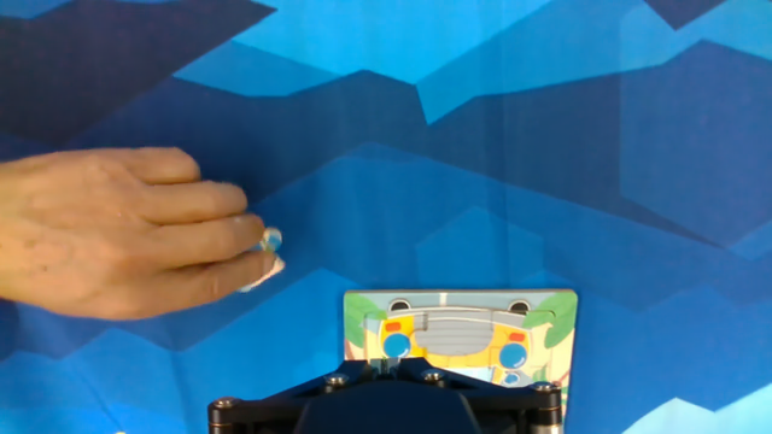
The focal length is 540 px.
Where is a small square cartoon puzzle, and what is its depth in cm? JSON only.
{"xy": [491, 335], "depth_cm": 35.2}
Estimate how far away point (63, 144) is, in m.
0.31
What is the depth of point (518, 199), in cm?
32.8
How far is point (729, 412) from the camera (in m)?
0.38
